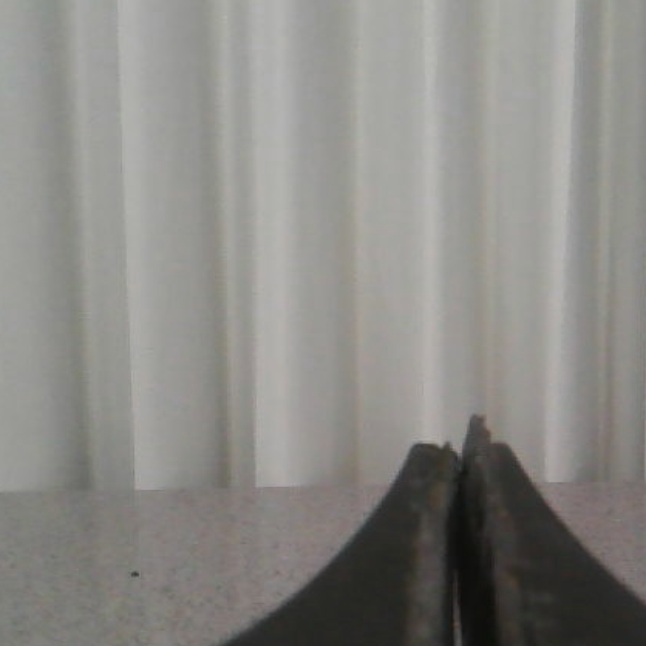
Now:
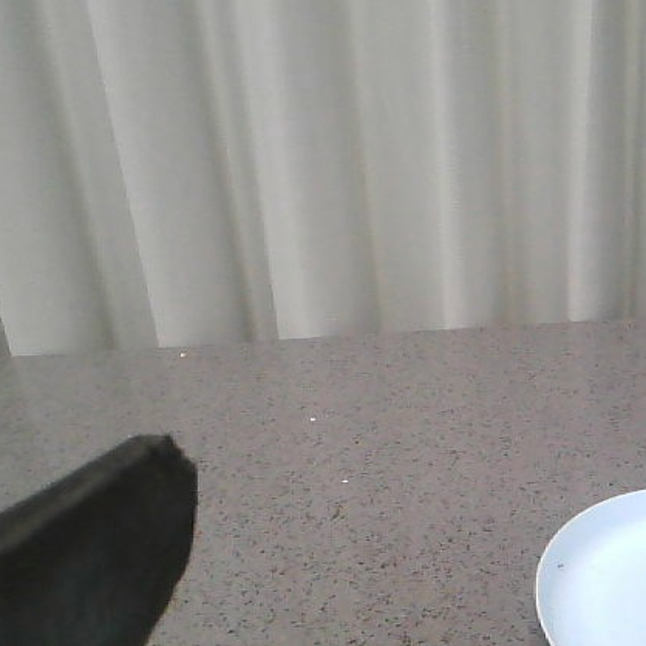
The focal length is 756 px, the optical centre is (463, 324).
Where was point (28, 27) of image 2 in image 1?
[66, 178]
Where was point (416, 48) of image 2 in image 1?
[413, 217]
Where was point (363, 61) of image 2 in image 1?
[366, 225]
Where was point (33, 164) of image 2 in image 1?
[46, 298]
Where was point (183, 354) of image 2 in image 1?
[158, 490]
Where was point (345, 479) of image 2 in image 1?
hidden
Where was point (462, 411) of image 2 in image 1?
hidden
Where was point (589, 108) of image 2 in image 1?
[566, 277]
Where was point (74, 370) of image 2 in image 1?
[47, 500]
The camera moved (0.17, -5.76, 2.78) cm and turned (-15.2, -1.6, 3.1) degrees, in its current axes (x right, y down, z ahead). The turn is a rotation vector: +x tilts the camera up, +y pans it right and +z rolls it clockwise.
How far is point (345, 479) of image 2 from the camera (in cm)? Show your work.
Match in image 1: hidden, so can't triangulate
Estimated depth ≈ 54.2 cm
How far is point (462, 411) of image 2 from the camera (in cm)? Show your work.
Match in image 1: hidden, so can't triangulate
Estimated depth ≈ 62.4 cm
